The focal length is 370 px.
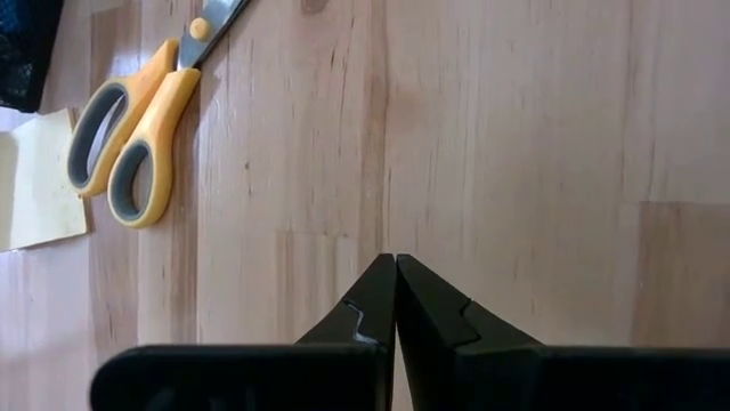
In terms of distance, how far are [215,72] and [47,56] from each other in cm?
13.7

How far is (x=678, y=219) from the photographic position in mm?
109

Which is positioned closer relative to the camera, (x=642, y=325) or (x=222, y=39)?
(x=642, y=325)

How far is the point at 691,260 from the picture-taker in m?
0.107

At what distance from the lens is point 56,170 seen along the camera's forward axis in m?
0.221

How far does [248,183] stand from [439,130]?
3.56 inches

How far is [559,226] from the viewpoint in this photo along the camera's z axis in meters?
0.121

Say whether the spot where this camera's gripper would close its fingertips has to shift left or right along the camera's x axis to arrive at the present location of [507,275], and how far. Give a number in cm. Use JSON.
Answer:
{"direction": "right", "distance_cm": 3.8}

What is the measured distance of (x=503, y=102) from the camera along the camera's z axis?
127 millimetres

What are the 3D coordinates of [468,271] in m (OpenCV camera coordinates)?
(0.036, 0.022, 0.133)

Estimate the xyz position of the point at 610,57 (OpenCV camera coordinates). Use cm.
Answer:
(7.6, -4.7, 11.4)

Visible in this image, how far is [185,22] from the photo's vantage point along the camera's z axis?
0.602 feet

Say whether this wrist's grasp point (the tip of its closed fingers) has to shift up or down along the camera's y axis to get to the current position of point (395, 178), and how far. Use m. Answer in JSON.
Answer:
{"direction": "up", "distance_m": 0.031}

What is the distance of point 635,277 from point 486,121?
0.068 m

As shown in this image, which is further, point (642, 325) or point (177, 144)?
point (177, 144)

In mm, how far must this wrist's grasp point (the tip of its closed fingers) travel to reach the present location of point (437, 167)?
46

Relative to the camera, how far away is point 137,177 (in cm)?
19.9

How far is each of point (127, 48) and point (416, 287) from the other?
21.4 cm

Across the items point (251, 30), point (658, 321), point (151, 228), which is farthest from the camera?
point (151, 228)

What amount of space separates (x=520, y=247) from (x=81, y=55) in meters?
0.261

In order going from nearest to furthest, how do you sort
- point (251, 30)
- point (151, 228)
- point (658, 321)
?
1. point (658, 321)
2. point (251, 30)
3. point (151, 228)

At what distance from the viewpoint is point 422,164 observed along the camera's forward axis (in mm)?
138

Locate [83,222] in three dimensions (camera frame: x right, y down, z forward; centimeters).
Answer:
(-16.8, 0.8, 21.6)

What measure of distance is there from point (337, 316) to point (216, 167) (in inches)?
5.34

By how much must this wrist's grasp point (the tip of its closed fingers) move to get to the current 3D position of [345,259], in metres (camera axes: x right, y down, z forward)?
(-0.019, 0.002, 0.043)

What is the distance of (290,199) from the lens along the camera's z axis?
0.531 feet

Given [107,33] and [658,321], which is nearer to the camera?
[658,321]
